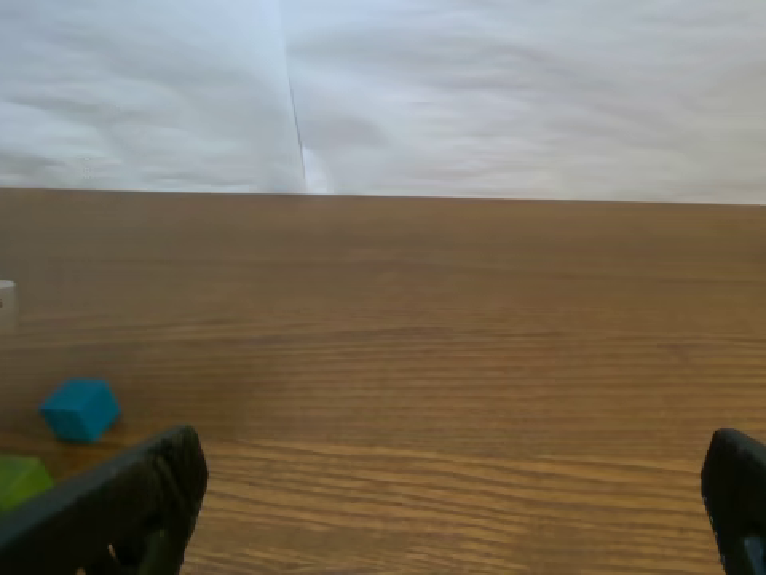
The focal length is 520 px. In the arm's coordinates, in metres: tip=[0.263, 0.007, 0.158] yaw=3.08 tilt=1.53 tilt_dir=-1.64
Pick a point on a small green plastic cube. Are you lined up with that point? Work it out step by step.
Small green plastic cube: pixel (11, 478)
Spot straight below the gripper: below the image
Gap right in the image ~ -0.226 m
Gap up in the image ~ 0.106 m
Image right, in the arm's axes = (cos(yaw), sin(yaw)) = (cos(3.08), sin(3.08)) = (-0.998, 0.062)
Image up, in the arm's axes = (-sin(yaw), cos(yaw)) = (-0.062, -0.998)
Move = gap right * image right + gap up * image up = -0.226 * (-0.998, 0.062) + 0.106 * (-0.062, -0.998) = (0.219, -0.120) m
Target = tip + move = (0.263, 0.007) + (0.219, -0.120) = (0.482, -0.113) m
Length of the move = sqrt(0.219**2 + (-0.120)**2) = 0.250 m
Lined up (within 0.02 m)? 0.250 >= 0.02, so no
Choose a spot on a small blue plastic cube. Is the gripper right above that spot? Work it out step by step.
Small blue plastic cube: pixel (78, 408)
Spot straight below the gripper: below the image
Gap right in the image ~ -0.227 m
Gap up in the image ~ 0.160 m
Image right, in the arm's axes = (cos(yaw), sin(yaw)) = (cos(3.08), sin(3.08)) = (-0.998, 0.062)
Image up, in the arm's axes = (-sin(yaw), cos(yaw)) = (-0.062, -0.998)
Move = gap right * image right + gap up * image up = -0.227 * (-0.998, 0.062) + 0.160 * (-0.062, -0.998) = (0.217, -0.174) m
Target = tip + move = (0.263, 0.007) + (0.217, -0.174) = (0.480, -0.167) m
Length of the move = sqrt(0.217**2 + (-0.174)**2) = 0.278 m
Lined up (within 0.02 m)? 0.278 >= 0.02, so no
